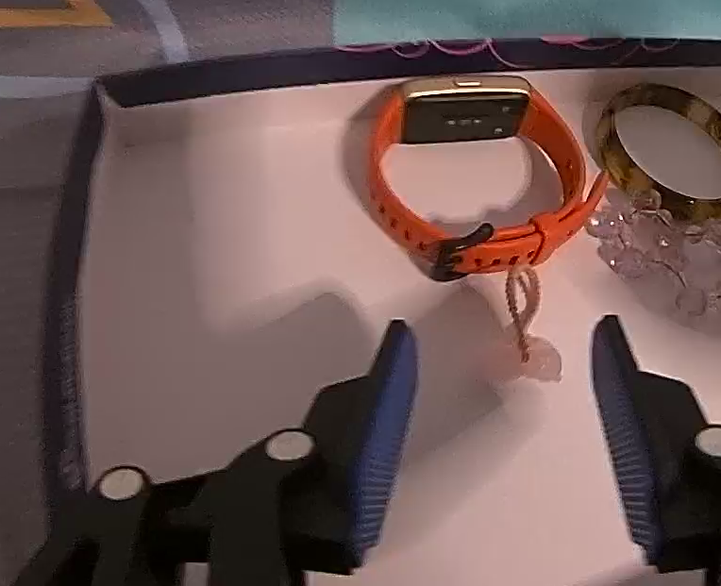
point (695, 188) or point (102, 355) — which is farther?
point (695, 188)

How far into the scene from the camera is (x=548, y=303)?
161mm

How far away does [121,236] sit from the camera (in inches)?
6.60

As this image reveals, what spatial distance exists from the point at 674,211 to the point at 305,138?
0.124 metres

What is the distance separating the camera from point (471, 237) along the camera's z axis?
0.487 feet

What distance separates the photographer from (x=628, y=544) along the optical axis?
0.130m

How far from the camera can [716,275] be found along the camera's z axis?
0.537 feet

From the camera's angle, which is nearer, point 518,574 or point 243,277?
point 518,574

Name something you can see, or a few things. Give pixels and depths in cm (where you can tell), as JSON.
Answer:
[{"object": "clear bead bracelet", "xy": [696, 262]}, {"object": "tortoiseshell bangle", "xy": [673, 154]}, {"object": "orange watch", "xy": [479, 182], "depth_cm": 17.9}, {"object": "cord", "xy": [515, 309]}]

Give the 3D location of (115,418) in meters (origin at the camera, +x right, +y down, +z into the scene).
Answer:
(-0.065, 0.034, 0.141)

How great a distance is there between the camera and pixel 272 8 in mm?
217

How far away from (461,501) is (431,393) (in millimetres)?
29

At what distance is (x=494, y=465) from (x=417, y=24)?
0.605 feet

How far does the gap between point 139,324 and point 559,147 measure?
0.138 meters

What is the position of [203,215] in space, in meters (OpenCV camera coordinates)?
(-0.048, -0.022, 0.172)

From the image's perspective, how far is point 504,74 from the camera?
182 mm

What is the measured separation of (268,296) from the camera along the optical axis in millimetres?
161

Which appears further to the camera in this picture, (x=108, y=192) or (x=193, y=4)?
(x=193, y=4)
